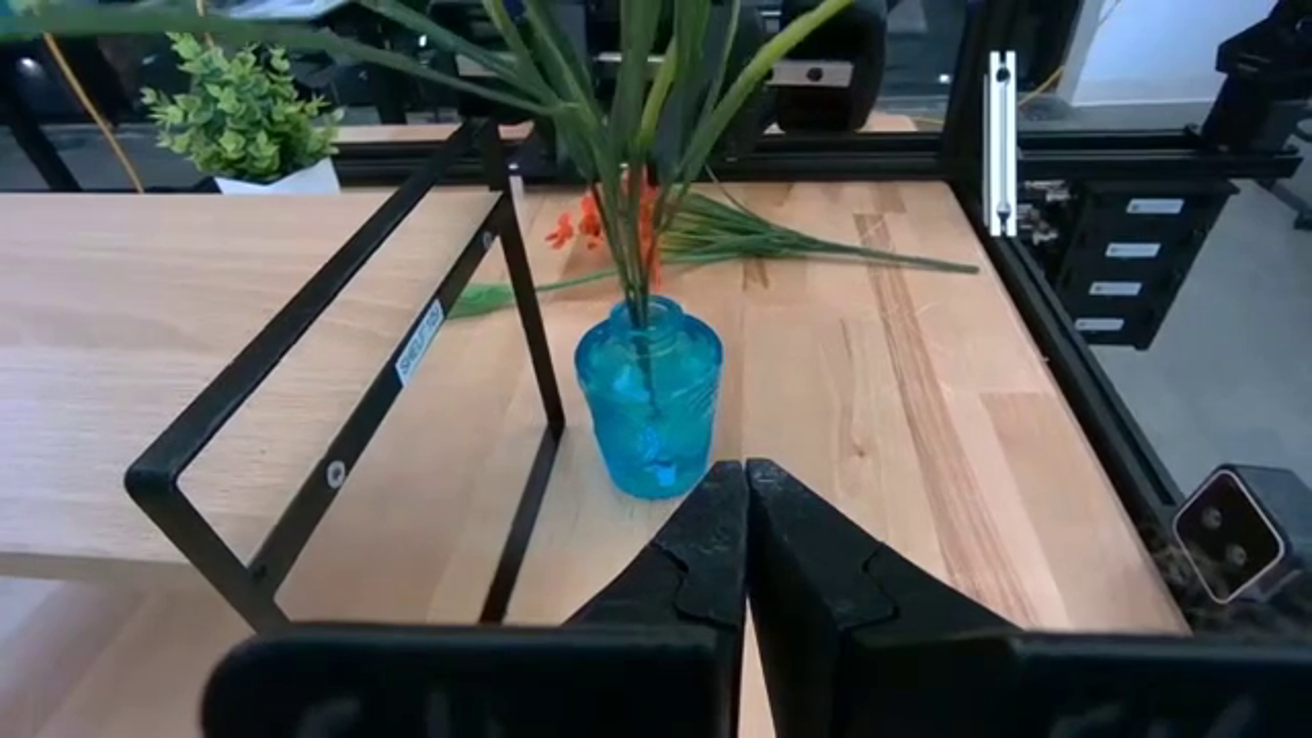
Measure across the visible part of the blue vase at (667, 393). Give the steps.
Real span ≈ 6.3 cm
Opposite edges: (592, 417), (718, 378)
Span in the image = √((718 - 592)² + (417 - 378)²) = 132 px
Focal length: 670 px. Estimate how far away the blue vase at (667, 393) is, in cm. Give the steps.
Distance = focal length · real span / span in the image = 670 · 6.3 / 132 = 32.0 cm
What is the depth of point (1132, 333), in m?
0.69
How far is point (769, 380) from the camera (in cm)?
41.9
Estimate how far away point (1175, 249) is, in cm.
63.0
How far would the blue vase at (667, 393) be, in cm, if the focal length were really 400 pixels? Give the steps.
Distance = focal length · real span / span in the image = 400 · 6.3 / 132 = 19.1 cm
